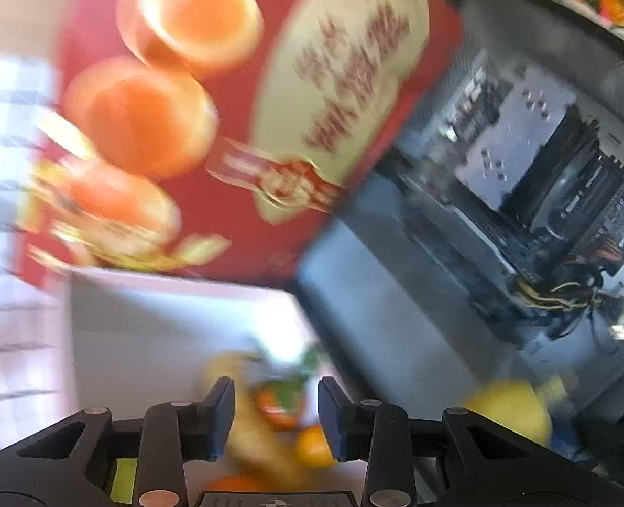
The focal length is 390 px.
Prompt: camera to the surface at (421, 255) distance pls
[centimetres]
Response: About 39.6 centimetres.

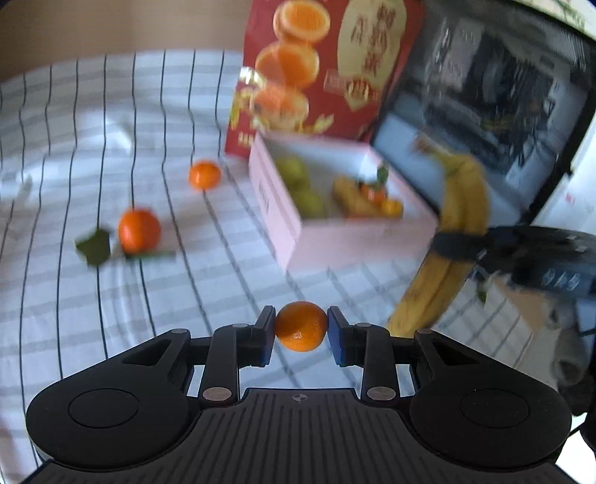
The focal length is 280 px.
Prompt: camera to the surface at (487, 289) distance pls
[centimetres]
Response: About 36.6 centimetres.

